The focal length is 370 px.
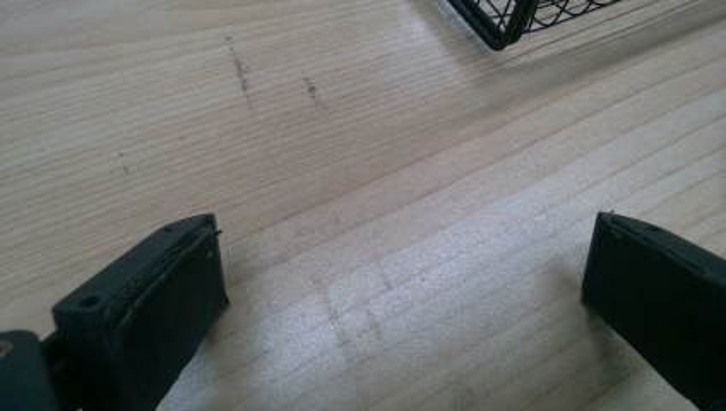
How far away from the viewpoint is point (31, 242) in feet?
0.348

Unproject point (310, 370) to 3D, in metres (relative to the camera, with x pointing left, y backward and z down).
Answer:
(0.013, -0.090, 0.040)

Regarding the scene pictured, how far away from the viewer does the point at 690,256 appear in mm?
64

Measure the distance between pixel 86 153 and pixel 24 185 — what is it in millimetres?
19

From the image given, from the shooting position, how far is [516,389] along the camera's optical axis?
0.088m

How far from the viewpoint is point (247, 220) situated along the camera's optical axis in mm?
109

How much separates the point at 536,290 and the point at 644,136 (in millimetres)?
67

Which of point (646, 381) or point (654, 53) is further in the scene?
point (654, 53)

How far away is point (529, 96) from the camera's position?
0.127 metres

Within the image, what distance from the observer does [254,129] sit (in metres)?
0.123

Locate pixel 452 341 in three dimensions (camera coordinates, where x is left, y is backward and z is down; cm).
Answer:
(-2.2, -9.3, 3.4)

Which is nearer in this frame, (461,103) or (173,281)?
(173,281)

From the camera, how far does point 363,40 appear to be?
0.459 feet

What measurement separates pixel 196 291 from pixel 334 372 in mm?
39

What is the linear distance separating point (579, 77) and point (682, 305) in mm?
94

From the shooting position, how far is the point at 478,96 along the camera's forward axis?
0.127 m

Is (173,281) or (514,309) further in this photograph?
(514,309)
